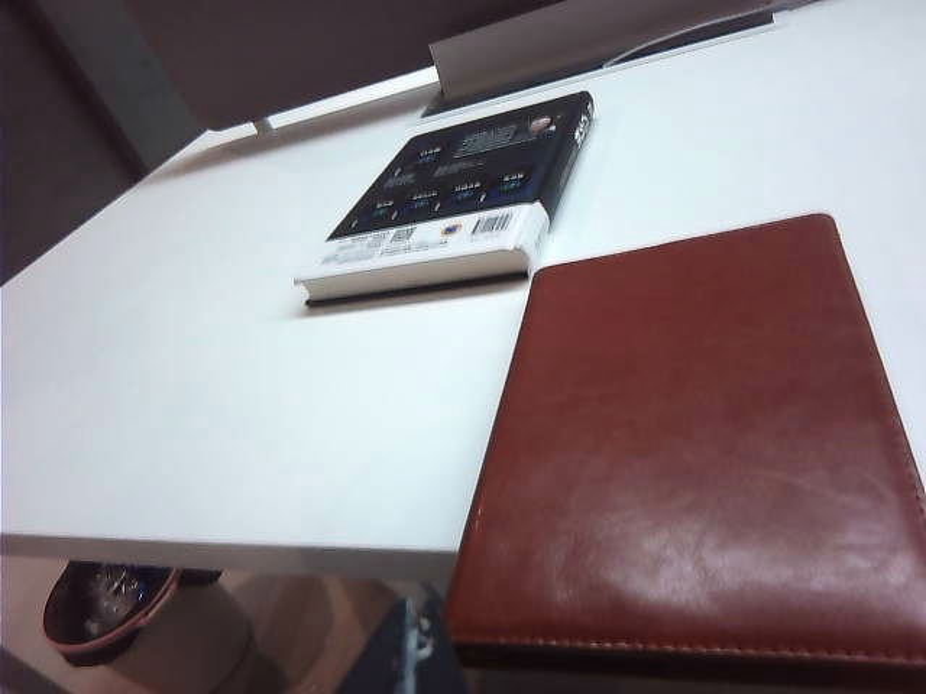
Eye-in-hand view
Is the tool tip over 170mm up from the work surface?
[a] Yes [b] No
b
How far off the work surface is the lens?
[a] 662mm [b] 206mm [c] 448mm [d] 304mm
b
